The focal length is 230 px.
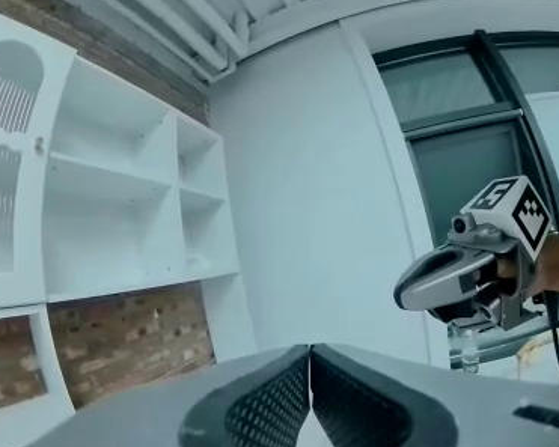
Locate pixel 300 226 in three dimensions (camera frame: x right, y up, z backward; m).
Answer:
(0.109, -0.015, -1.184)

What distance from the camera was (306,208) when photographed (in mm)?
1180

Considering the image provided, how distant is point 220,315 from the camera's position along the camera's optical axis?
3.252 feet

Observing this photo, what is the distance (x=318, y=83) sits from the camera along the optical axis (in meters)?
1.232

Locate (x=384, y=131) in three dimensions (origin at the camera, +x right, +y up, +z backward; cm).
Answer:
(52.8, 47.7, -104.7)

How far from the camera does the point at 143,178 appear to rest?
0.652m

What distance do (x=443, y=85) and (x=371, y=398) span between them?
193.2 cm

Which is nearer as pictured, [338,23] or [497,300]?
[497,300]

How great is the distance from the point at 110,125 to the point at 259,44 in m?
1.144

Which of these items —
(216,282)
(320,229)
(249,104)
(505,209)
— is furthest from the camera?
(249,104)

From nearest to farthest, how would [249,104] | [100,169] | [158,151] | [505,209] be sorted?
1. [505,209]
2. [100,169]
3. [158,151]
4. [249,104]

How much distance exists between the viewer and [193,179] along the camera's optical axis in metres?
1.095

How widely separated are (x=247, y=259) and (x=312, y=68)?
4.049 feet

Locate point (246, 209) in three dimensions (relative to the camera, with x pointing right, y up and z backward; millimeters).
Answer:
(-195, 80, -1336)

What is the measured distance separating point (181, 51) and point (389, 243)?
1554mm

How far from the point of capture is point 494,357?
0.893 m

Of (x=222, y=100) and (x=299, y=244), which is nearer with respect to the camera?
(x=299, y=244)

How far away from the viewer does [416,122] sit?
1204mm

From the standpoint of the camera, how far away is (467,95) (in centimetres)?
116.5

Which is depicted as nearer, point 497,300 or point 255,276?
point 497,300

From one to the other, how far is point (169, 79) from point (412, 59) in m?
1.692

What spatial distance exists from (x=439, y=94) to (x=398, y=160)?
82.9cm

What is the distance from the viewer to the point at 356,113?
1120 millimetres
